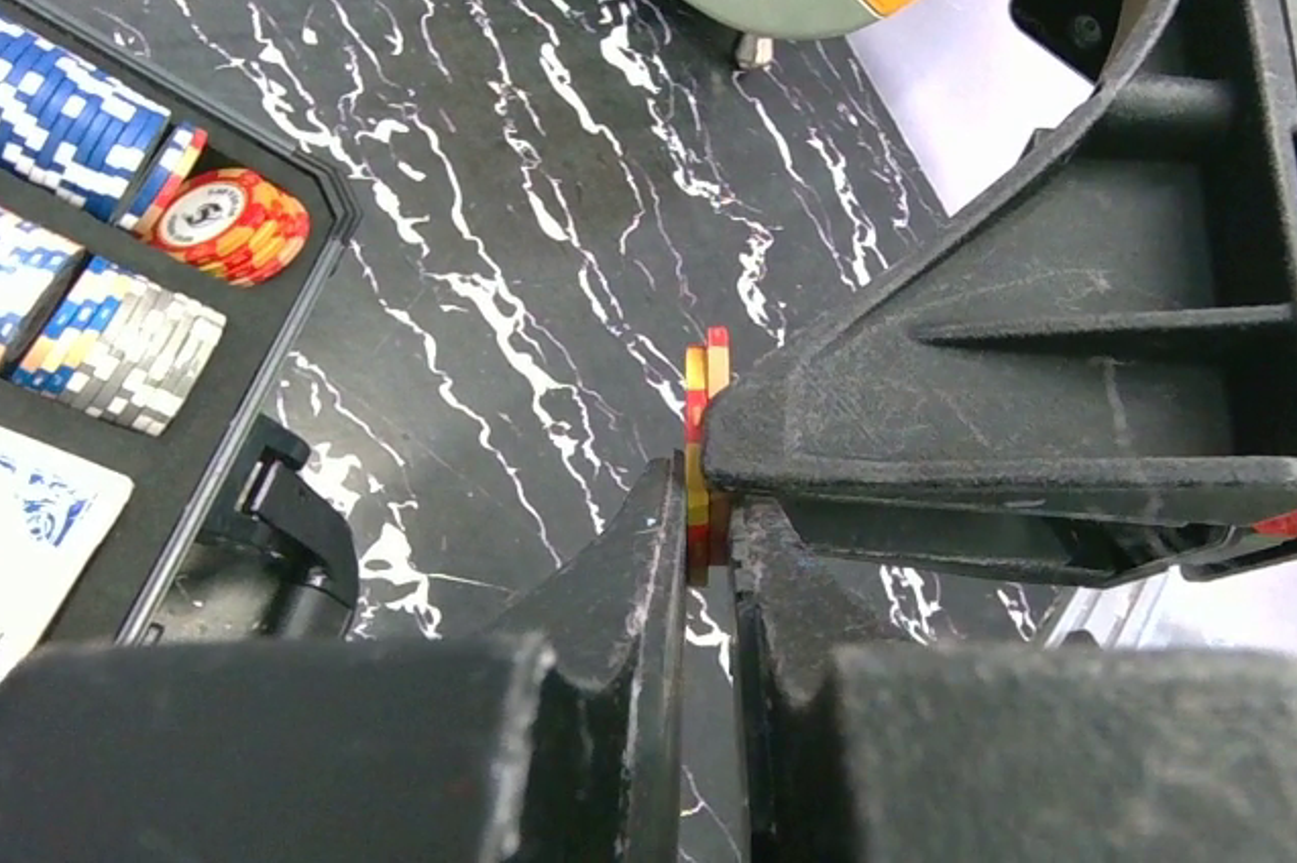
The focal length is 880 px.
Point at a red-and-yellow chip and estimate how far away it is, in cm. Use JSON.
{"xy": [237, 226], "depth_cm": 25.7}
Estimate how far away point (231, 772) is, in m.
0.031
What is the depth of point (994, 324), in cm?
12.5
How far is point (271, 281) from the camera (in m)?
0.265
